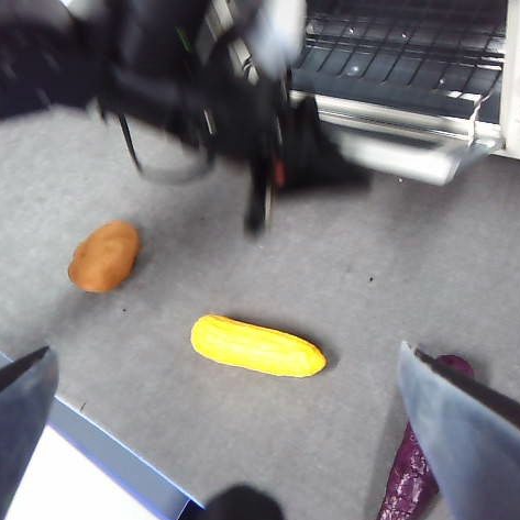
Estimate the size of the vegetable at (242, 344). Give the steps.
True size: about 13.2 cm
Edges: (191, 331), (324, 365)
Size in pixels = sqrt((324 - 191)^2 + (365 - 331)^2) = 137 px
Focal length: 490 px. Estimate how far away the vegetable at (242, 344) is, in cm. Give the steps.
Depth = focal length * true size / size in pixels = 490 * 13.2 / 137 = 47.2 cm
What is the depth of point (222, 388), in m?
0.489
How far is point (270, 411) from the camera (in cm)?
46.1
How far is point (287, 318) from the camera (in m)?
0.497
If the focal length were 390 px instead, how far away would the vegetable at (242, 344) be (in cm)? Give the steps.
Depth = focal length * true size / size in pixels = 390 * 13.2 / 137 = 37.6 cm
